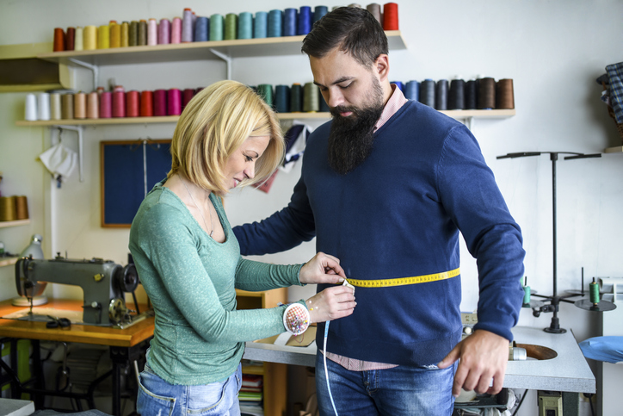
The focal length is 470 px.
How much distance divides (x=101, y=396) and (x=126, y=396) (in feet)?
1.95

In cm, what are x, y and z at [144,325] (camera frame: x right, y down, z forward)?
(-97, 68, 274)

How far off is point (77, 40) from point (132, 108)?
24.3 inches

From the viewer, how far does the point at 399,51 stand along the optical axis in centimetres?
297

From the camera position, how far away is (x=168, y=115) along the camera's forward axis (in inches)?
123

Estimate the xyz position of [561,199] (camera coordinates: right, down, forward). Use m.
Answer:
(1.50, -0.05, 2.81)

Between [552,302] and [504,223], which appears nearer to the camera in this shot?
[504,223]

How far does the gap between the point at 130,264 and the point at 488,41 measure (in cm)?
251

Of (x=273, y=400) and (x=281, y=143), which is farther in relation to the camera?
(x=273, y=400)

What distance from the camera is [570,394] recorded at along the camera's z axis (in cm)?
209

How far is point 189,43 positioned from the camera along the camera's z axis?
292 cm

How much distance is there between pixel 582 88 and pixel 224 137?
241cm

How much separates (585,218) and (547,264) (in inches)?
13.7

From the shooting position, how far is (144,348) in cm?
272

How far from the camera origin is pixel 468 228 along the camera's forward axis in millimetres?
1167

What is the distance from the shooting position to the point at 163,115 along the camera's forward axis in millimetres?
3111

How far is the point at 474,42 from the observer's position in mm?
2873

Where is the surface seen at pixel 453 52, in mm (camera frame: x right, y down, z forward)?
(882, -959, 2904)

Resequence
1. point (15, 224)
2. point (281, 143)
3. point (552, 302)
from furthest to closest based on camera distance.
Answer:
point (15, 224) → point (552, 302) → point (281, 143)

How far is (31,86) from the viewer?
11.5 feet

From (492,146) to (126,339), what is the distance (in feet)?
7.89

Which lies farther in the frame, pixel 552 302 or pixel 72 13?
pixel 72 13

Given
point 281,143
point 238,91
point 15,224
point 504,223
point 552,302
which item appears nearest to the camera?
point 504,223
